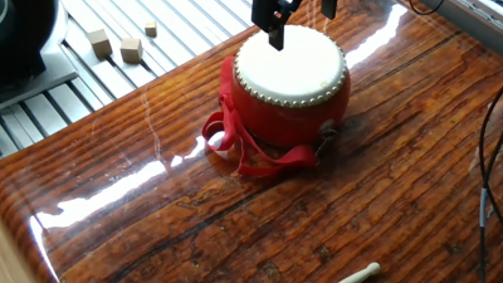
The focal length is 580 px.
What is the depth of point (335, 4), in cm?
73.7
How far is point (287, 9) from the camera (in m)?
0.669
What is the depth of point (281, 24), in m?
0.682
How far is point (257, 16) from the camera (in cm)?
67.3
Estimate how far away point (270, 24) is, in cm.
66.9
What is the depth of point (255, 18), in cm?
67.3
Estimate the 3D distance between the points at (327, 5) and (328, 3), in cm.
0.5
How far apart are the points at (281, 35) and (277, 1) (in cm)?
4.2
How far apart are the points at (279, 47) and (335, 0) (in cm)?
9.5
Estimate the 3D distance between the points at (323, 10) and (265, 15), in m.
0.132
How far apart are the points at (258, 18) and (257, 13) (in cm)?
0.6
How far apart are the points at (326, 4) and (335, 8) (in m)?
0.015
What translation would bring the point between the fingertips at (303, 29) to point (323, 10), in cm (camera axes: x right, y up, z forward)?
2.7, 2.8, 1.9
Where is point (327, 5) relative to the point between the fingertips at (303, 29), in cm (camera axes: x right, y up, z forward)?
3.1, 3.2, 0.7
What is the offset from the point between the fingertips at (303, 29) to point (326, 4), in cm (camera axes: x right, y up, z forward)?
2.9, 3.4, 0.8
